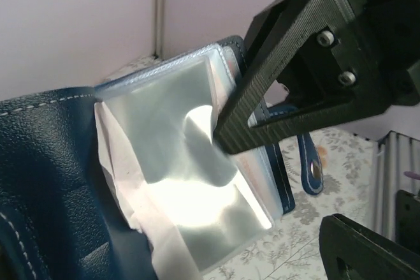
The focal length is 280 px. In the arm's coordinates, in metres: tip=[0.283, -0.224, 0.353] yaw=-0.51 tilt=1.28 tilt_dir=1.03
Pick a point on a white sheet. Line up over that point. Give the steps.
White sheet: pixel (126, 181)
Going straight down, the gripper lands at: (185, 271)
Offset right in the image: about -0.025 m
Offset up in the image: about 0.018 m
Image right, in the arm's axes = (cos(yaw), sin(yaw)) = (cos(-0.51), sin(-0.51)) = (0.873, -0.488)
Image up, in the arm's axes = (-sin(yaw), cos(yaw)) = (0.488, 0.873)
Move = offset right * image right + offset up * image up = -0.025 * (0.873, -0.488) + 0.018 * (0.488, 0.873) = (-0.013, 0.028) m
Goal = tip + move = (0.283, -0.224) + (-0.013, 0.028) = (0.270, -0.196) m
Distance to move = sqrt((-0.013)^2 + 0.028^2) = 0.031 m
Lined up to begin with (within 0.02 m)? 0.031 >= 0.02, so no
